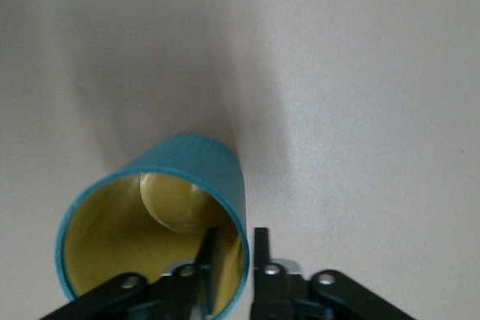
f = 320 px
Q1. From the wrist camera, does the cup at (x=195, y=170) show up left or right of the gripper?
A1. left

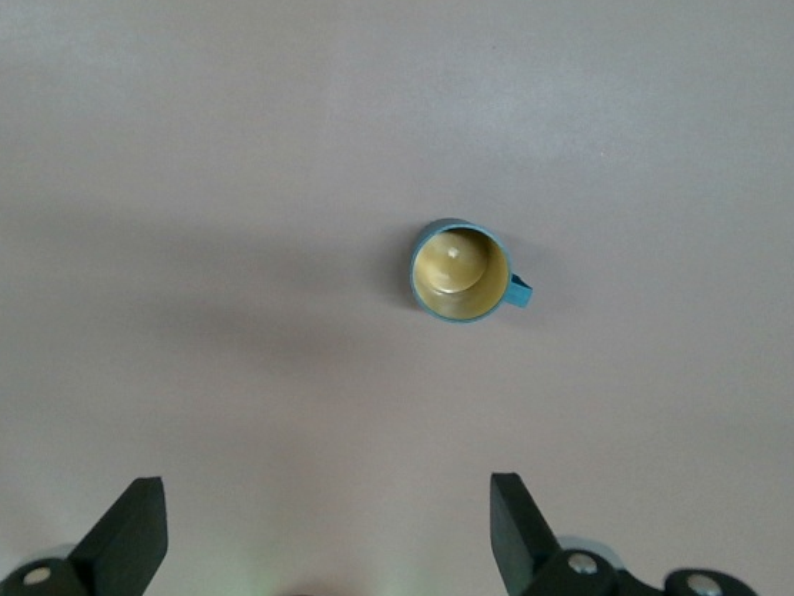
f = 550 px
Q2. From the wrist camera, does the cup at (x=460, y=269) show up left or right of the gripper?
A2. right

